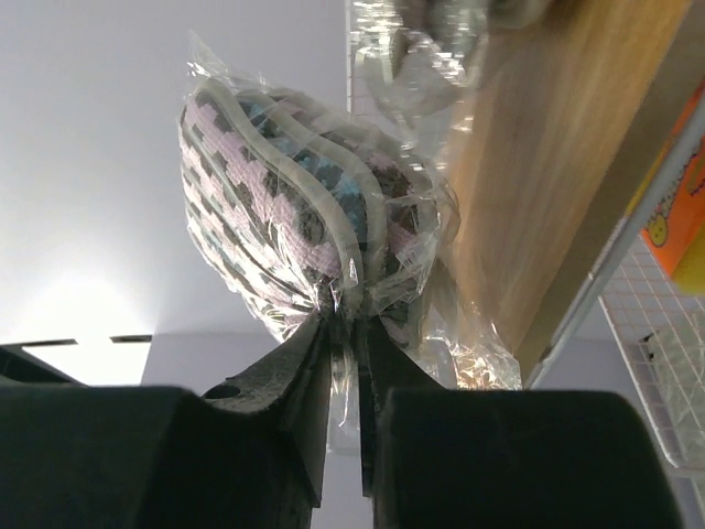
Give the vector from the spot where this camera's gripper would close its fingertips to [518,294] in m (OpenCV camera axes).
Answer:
(0.056, -0.008, -0.010)

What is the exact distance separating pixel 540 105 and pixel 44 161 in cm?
53.4

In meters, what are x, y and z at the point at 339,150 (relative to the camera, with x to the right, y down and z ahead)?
(-0.007, -0.036, 0.140)

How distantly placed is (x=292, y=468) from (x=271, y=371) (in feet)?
0.068

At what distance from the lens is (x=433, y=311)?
162mm

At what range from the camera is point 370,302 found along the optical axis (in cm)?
13.5

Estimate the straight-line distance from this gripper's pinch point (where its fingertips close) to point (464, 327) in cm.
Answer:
4.7

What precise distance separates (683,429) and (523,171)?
2.228 ft

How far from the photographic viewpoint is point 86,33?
0.368 metres

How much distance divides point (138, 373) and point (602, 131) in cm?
108.4

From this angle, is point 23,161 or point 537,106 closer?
point 537,106

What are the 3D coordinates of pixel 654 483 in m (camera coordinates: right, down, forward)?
(0.020, 0.015, 0.029)

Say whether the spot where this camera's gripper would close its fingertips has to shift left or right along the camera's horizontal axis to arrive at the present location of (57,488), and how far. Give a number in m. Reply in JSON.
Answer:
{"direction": "left", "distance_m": 0.016}

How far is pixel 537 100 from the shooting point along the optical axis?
12.7 cm

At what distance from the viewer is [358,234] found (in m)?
0.131

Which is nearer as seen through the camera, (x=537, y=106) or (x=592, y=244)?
(x=592, y=244)

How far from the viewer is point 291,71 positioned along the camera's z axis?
0.392 m

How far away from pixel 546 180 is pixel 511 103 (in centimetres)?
4.4

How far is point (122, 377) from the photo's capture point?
100.6cm

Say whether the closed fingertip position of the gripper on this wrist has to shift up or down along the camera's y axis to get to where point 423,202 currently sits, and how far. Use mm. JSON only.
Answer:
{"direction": "up", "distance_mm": 38}

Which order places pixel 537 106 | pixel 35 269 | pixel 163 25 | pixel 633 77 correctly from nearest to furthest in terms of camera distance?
pixel 633 77
pixel 537 106
pixel 163 25
pixel 35 269

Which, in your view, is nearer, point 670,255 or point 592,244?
point 592,244

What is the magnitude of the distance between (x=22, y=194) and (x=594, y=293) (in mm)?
618

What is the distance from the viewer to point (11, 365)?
2.107 meters

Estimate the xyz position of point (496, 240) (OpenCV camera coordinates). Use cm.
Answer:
(5.1, -0.8, 16.2)

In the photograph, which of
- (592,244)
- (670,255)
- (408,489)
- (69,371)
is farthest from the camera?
(69,371)

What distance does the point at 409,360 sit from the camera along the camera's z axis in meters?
0.094
